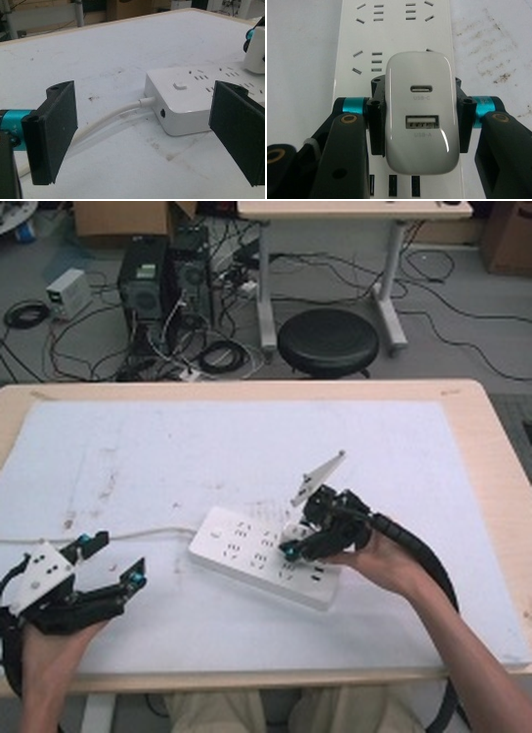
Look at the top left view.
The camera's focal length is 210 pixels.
Prompt: How much distance separates the camera from the charger @ (x=264, y=49)? Measure in centimetres. Answer in JSON.
Response: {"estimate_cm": 23.9}

Prompt: Which is nearer to us in this shot, the point at (x=99, y=28) or the point at (x=120, y=123)? Answer in JSON.
Response: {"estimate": "point at (x=120, y=123)"}

Prompt: Estimate the camera's range to the point at (x=57, y=124). Measure in centimetres. Answer in JSON.
Response: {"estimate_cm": 8.3}

Prompt: What's the distance from my viewpoint to the point at (x=177, y=111)? Measure in centimetres. Answer in JSON.
Response: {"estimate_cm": 19.5}

Prompt: Looking at this photo, what's the depth of the point at (x=1, y=140)? Measure in centimetres. Answer in JSON.
Response: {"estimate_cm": 6.5}

Prompt: Which is further into the scene, the point at (x=214, y=44) or the point at (x=236, y=102)? Answer in JSON.
Response: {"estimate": "point at (x=214, y=44)"}

